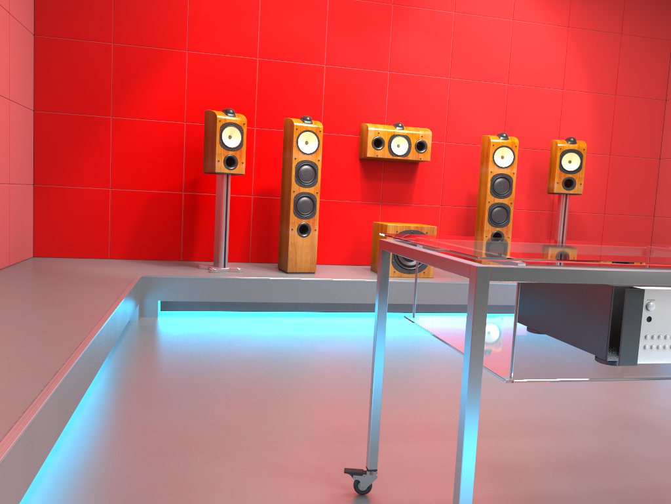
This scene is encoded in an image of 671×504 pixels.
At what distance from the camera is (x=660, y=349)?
3.58 ft

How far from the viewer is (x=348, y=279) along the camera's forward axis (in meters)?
3.75

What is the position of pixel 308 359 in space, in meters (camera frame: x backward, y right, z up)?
(-2.77, -0.13, -0.51)

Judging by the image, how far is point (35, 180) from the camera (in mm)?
4000

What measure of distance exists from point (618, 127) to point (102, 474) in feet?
15.8

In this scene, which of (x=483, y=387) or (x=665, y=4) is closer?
(x=483, y=387)

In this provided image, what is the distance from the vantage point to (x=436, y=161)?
4614 mm

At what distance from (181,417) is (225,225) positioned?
2.00m

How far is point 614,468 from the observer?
5.80ft

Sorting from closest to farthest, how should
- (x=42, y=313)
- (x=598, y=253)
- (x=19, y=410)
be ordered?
(x=598, y=253) → (x=19, y=410) → (x=42, y=313)

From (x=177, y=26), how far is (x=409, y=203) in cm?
214

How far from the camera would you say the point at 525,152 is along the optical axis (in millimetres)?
4771

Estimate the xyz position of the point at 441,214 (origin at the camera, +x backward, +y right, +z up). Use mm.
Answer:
(-4667, 855, 297)

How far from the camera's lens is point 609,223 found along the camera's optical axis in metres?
5.01

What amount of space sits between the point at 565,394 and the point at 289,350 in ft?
4.22

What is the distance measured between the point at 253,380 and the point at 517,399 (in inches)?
42.6

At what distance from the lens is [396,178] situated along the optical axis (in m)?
4.56

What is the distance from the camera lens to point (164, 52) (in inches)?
161

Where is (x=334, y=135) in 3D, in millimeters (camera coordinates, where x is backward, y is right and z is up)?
(-4416, -7, 884)

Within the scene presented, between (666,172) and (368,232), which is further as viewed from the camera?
(666,172)

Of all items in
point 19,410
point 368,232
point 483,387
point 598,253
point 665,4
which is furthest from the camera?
point 665,4

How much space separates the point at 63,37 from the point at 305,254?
7.24 ft

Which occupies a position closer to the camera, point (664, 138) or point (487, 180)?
point (487, 180)
